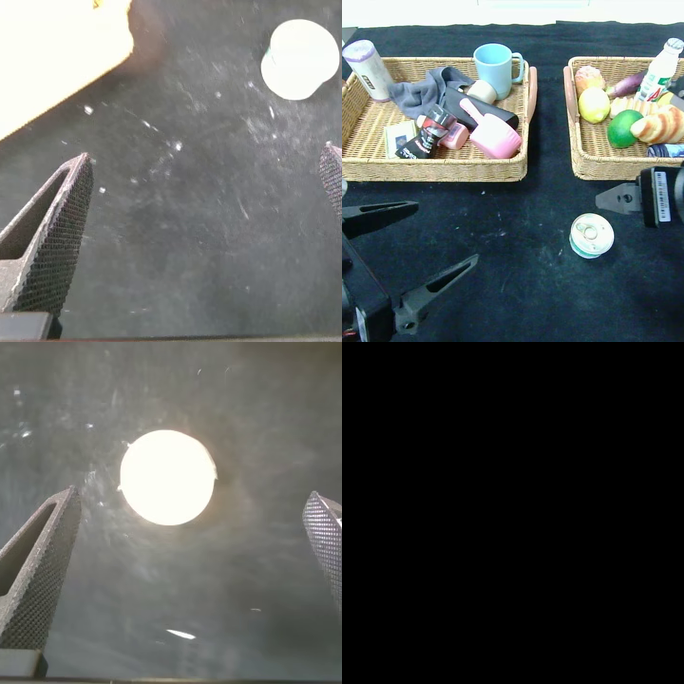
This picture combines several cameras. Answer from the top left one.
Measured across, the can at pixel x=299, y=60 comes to 6.4cm.
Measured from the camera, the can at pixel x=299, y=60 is 27.9cm away.
